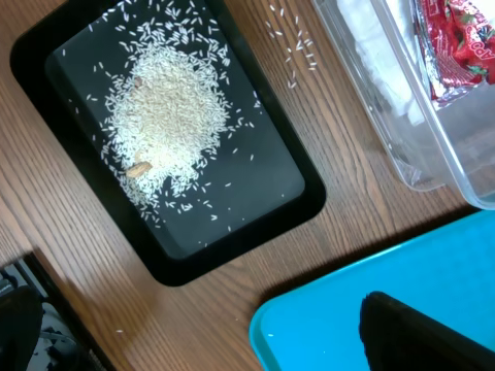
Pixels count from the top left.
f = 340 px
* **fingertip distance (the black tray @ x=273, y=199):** 26.3 cm
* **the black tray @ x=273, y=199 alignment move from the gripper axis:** right by 7.3 cm, down by 9.2 cm
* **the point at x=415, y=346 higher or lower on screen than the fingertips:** lower
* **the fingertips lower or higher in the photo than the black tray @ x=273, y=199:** lower
